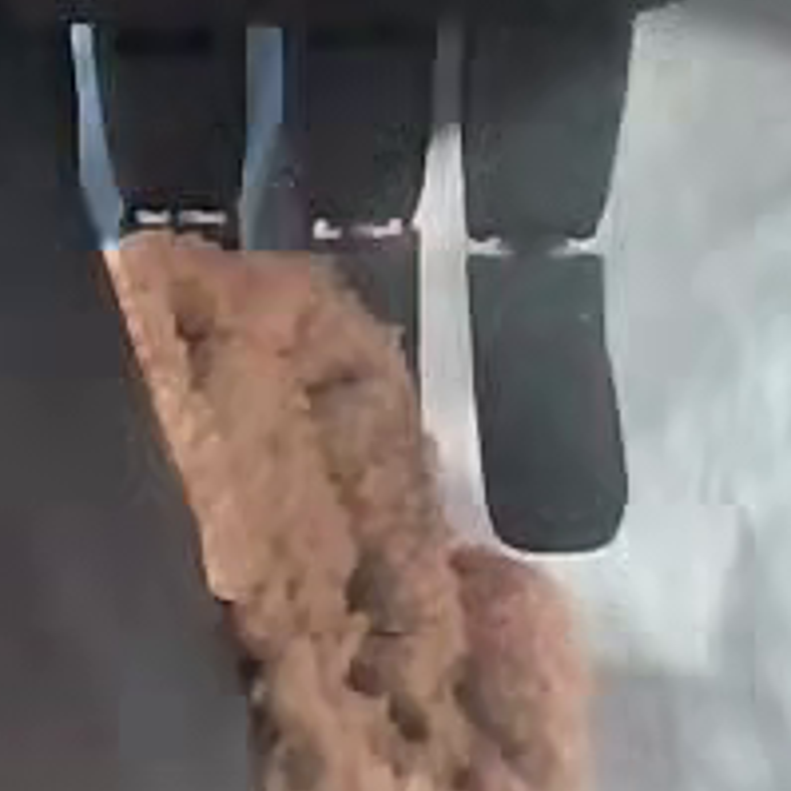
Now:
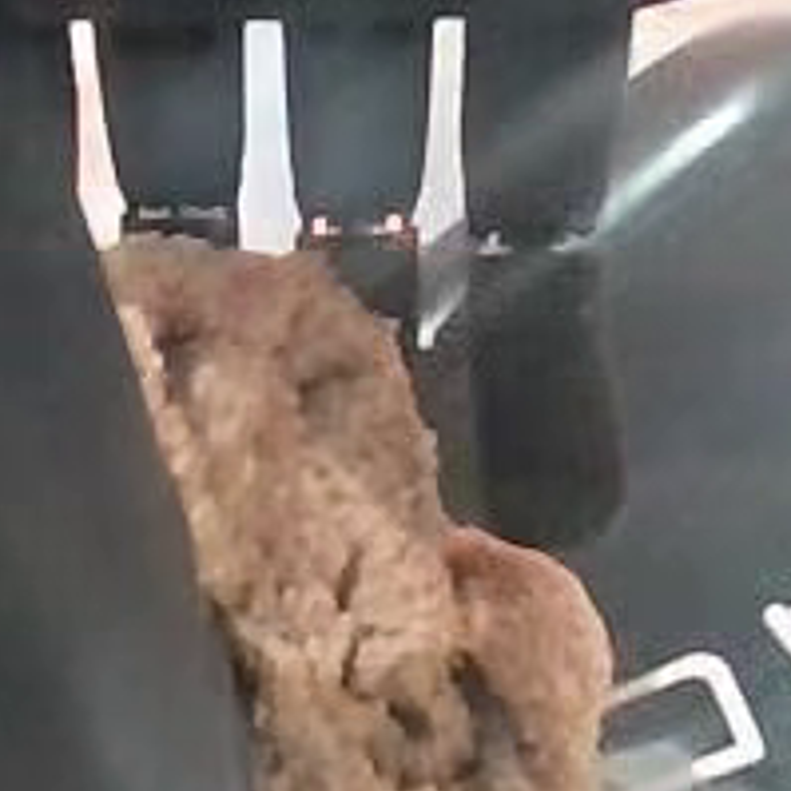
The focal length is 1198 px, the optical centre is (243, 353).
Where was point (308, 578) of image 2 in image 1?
moved
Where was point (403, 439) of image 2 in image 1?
moved
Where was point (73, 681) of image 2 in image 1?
on the gripper
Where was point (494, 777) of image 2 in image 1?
moved
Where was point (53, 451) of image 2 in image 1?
on the gripper
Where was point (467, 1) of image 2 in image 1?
on the gripper
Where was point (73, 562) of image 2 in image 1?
on the gripper
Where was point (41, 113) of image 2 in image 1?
on the gripper
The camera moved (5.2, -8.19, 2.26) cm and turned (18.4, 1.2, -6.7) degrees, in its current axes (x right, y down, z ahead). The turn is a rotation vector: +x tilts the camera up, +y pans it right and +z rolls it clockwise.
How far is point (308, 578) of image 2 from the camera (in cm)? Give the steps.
Match in image 1: it moved, so can't triangulate
Estimated depth ≈ 10.5 cm
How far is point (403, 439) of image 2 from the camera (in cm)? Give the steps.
Match in image 1: it moved, so can't triangulate
Estimated depth ≈ 11.4 cm
